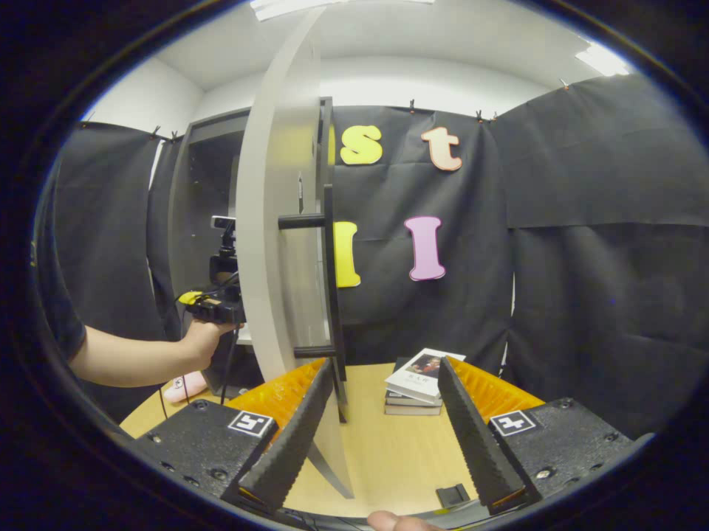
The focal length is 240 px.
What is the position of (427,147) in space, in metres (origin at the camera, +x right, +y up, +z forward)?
(0.325, 0.640, 0.953)

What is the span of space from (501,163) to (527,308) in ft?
2.58

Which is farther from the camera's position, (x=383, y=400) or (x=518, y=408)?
(x=383, y=400)

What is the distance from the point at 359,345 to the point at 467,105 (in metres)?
1.51

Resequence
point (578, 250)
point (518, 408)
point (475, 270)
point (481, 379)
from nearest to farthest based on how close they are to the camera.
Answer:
point (518, 408) → point (481, 379) → point (578, 250) → point (475, 270)

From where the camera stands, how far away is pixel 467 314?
926mm

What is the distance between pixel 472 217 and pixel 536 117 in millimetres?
656

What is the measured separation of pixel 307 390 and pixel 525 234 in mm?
1050

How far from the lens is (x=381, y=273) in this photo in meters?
0.96

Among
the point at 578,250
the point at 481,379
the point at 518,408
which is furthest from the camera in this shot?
the point at 578,250

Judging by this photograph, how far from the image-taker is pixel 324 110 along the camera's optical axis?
440 millimetres

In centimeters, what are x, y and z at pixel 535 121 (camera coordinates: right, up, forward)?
(74.9, 73.2, 60.3)

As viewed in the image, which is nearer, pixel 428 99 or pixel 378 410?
pixel 378 410

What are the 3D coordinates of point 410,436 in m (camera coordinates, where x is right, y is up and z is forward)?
(0.124, -0.491, 0.439)

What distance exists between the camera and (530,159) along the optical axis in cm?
70.6

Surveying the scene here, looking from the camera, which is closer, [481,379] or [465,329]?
[481,379]

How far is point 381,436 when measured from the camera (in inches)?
17.90

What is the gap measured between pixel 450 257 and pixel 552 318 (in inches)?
21.09

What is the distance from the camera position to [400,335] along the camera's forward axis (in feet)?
3.11

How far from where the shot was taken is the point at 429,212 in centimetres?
95.4

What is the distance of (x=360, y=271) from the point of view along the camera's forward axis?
37.89 inches

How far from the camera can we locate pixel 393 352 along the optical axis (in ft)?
3.10

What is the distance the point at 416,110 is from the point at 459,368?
52.46 inches
